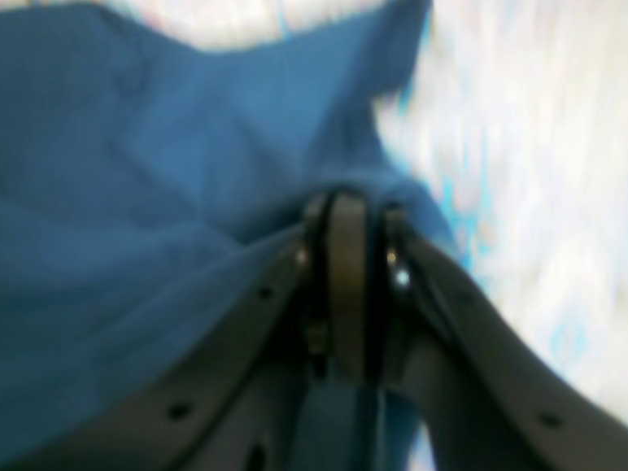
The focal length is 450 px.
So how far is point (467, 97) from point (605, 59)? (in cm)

7.9 centimetres

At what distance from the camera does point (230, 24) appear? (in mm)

344 millimetres

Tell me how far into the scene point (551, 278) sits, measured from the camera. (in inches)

8.3 inches

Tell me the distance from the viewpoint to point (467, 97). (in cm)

26.0 centimetres

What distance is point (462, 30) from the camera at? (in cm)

27.7 centimetres

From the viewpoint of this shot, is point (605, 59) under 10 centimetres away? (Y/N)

N

